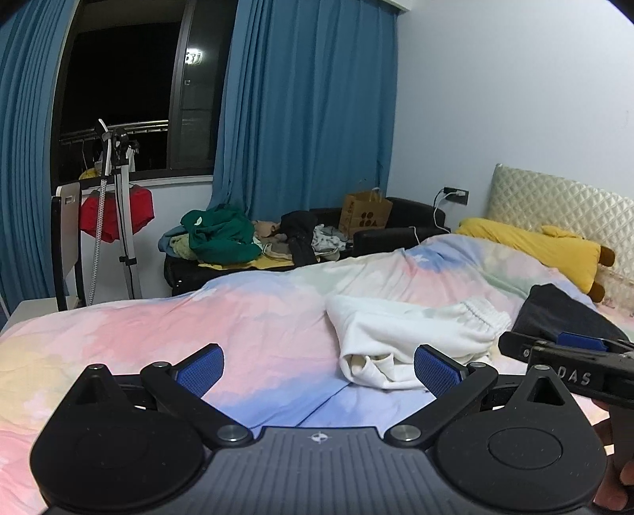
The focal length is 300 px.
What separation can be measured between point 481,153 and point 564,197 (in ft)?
2.025

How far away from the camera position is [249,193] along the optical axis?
1.808 metres

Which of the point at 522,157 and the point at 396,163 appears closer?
the point at 522,157

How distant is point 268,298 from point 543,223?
1494 mm

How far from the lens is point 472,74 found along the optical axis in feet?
4.654

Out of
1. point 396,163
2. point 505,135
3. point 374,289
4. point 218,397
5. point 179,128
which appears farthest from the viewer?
point 396,163

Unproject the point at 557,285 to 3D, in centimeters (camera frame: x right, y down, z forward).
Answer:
(91.2, 4.2, 86.1)

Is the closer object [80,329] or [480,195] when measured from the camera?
[80,329]

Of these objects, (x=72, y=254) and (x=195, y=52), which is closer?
(x=72, y=254)

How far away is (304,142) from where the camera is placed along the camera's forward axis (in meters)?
1.841

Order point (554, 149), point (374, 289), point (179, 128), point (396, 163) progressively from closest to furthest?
point (374, 289), point (554, 149), point (179, 128), point (396, 163)

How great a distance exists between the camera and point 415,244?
1568 millimetres

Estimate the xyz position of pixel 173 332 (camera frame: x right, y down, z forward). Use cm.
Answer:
(-31.6, 12.5, 56.0)

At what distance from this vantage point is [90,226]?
114.8cm

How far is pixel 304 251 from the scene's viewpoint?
1.498 meters

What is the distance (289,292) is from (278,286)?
0.130ft

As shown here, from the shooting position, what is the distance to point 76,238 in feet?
3.342

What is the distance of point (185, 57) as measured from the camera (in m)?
1.452

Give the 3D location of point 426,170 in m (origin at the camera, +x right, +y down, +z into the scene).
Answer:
(0.745, -0.743, 1.910)

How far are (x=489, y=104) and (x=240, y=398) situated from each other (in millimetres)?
1994

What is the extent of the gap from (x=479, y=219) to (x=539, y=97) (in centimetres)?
89.3

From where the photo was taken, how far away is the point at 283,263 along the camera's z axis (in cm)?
148.0

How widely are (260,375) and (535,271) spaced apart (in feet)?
3.567
